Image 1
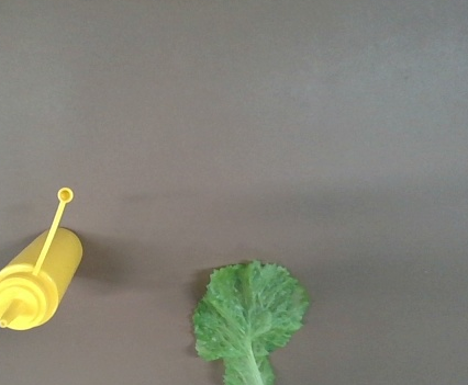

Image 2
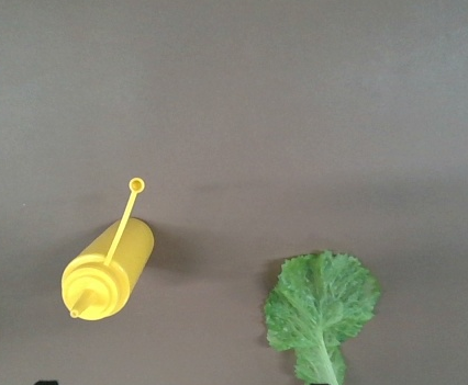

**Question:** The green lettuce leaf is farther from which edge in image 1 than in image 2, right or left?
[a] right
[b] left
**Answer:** [a] right

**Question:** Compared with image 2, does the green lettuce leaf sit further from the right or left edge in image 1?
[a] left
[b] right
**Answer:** [b] right

